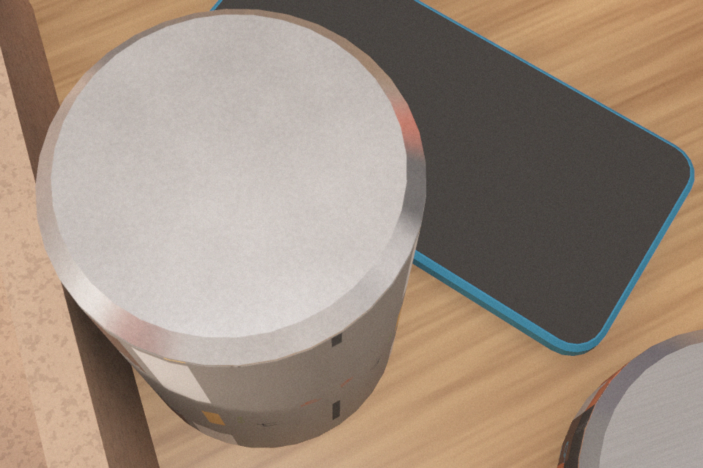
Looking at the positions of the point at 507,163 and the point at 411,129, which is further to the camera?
the point at 507,163

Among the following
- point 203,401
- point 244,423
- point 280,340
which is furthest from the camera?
point 244,423

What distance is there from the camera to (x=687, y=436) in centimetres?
23.6

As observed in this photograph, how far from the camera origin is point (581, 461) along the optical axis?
23.7cm

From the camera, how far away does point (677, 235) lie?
0.961 ft

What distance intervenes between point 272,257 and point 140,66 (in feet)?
0.155

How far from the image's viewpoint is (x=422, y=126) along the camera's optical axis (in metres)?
0.295

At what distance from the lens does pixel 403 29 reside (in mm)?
308

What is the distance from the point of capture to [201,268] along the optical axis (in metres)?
0.171

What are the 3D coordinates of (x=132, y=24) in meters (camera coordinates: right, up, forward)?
(-0.072, 0.069, 0.316)

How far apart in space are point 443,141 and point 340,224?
12.6 cm

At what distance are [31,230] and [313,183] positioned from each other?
72 millimetres

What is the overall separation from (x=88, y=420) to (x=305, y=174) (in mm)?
69

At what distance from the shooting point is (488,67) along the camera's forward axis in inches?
11.93

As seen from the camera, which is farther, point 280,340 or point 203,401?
point 203,401

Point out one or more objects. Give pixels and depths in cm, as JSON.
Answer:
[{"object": "can", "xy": [239, 218], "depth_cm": 17.4}]

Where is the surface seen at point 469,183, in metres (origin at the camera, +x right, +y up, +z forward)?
(0.035, 0.015, 0.289)

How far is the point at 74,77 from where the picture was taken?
0.309 meters
